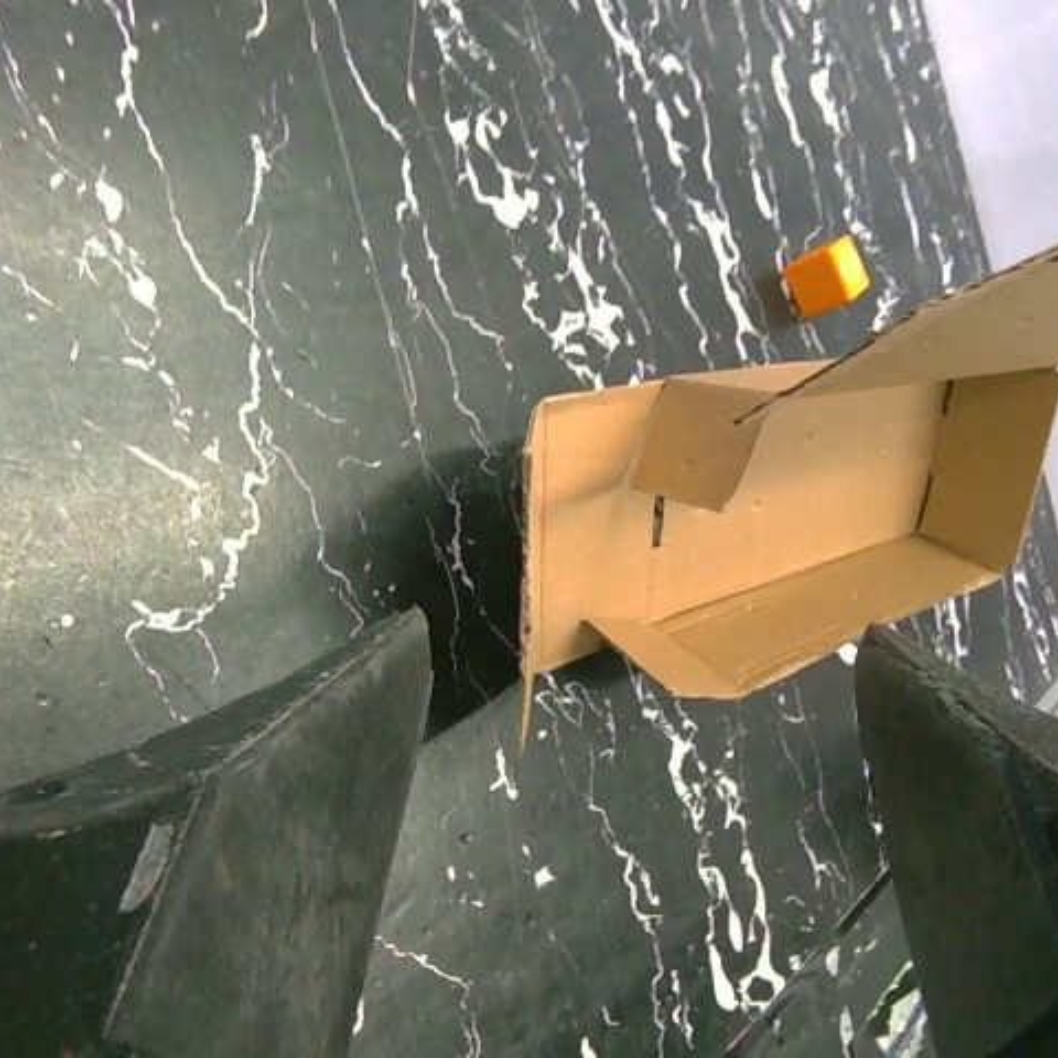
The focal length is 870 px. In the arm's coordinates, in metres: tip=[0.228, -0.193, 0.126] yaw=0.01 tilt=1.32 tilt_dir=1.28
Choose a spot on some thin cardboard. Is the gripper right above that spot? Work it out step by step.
Thin cardboard: pixel (871, 468)
Going straight down, the gripper lands at: (309, 696)
Error right in the picture ~ 0.192 m
Error up in the picture ~ 0.104 m
Picture right, in the arm's axes = (cos(yaw), sin(yaw)) = (cos(0.01), sin(0.01)) = (1.000, 0.010)
Picture up, in the arm's axes = (-sin(yaw), cos(yaw)) = (-0.010, 1.000)
Move = error right * picture right + error up * picture up = 0.192 * (1.000, 0.010) + 0.104 * (-0.010, 1.000) = (0.191, 0.106) m
New position = tip + move = (0.228, -0.193) + (0.191, 0.106) = (0.419, -0.087) m
Length of the move = sqrt(0.191**2 + 0.106**2) = 0.218 m
Lined up (within 0.02 m)? 0.218 >= 0.02, so no
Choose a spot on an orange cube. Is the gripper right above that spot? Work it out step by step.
Orange cube: pixel (827, 276)
Going straight down, the gripper lands at: (309, 696)
Error right in the picture ~ 0.227 m
Error up in the picture ~ 0.227 m
Picture right, in the arm's axes = (cos(yaw), sin(yaw)) = (cos(0.01), sin(0.01)) = (1.000, 0.010)
Picture up, in the arm's axes = (-sin(yaw), cos(yaw)) = (-0.010, 1.000)
Move = error right * picture right + error up * picture up = 0.227 * (1.000, 0.010) + 0.227 * (-0.010, 1.000) = (0.225, 0.229) m
New position = tip + move = (0.228, -0.193) + (0.225, 0.229) = (0.453, 0.036) m
Length of the move = sqrt(0.225**2 + 0.229**2) = 0.321 m
Lined up (within 0.02 m)? 0.321 >= 0.02, so no
